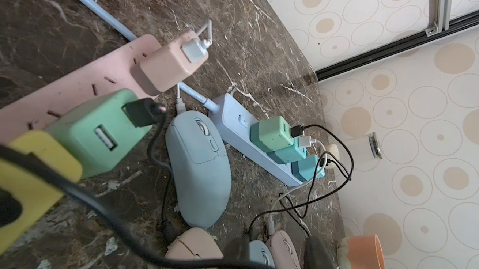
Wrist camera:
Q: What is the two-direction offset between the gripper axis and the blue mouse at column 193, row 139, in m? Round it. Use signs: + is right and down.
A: [-0.08, 0.04]
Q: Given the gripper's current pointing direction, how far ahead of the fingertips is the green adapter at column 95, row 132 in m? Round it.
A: 0.04
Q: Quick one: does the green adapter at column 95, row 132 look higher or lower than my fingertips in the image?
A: higher
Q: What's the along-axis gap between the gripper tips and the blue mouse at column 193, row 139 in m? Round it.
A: 0.13
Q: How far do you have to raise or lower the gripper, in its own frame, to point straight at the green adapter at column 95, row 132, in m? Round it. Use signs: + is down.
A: -0.03
